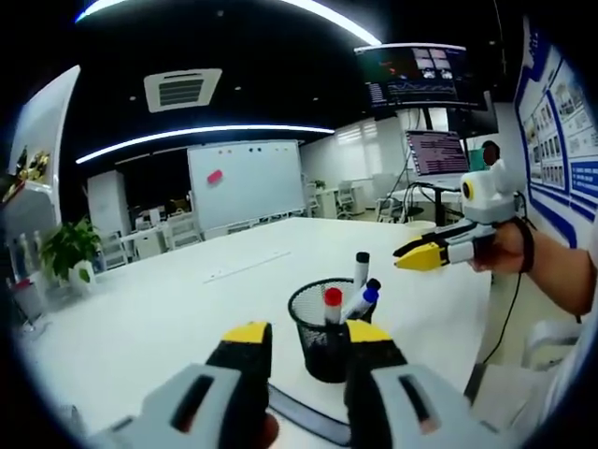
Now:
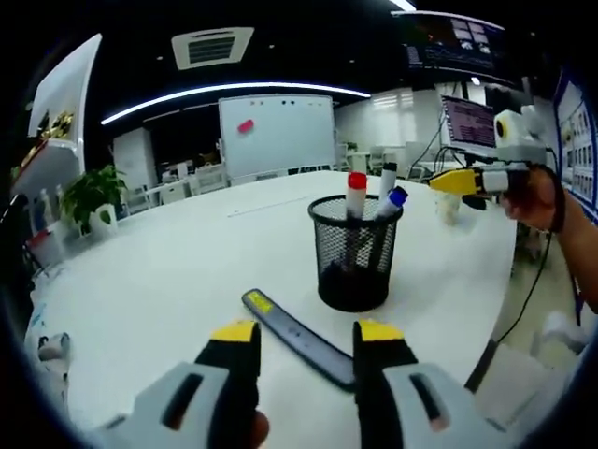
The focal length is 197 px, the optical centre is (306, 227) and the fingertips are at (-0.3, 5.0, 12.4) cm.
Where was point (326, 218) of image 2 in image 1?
[307, 323]
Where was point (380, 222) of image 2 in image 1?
[357, 317]
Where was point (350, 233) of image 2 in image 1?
[330, 332]
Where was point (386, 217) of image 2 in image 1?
[361, 313]
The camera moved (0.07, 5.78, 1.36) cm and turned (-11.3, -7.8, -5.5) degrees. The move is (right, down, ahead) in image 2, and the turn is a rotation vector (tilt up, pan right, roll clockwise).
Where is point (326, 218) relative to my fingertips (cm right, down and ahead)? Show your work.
In image 1: (307, 323)
Lens distortion: too large to triangulate
Depth by eye ≈ 15.1 cm
Right of the camera = (x - centre x) · depth / focal length = (326 - 306) · 15.1 / 197 = 1.5 cm
Down from the camera = (y - centre y) · depth / focal length = (218 - 227) · 15.1 / 197 = -0.7 cm
Offset = (right, down, depth) - fingertips = (1.5, -0.7, 15.1) - (-0.3, 5.0, 12.4) = (1.8, -5.7, 2.7) cm
If I closed now, would that point be between the fingertips? no
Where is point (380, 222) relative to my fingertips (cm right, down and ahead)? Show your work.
In image 1: (357, 317)
Lens distortion: too large to triangulate
Depth by eye ≈ 13.9 cm
Right of the camera ≈ 5.6 cm
Down from the camera ≈ -0.4 cm
Offset = (right, down, depth) - fingertips = (5.6, -0.4, 13.9) - (-0.3, 5.0, 12.4) = (5.9, -5.4, 1.5) cm
If I closed now, would that point be between the fingertips? no
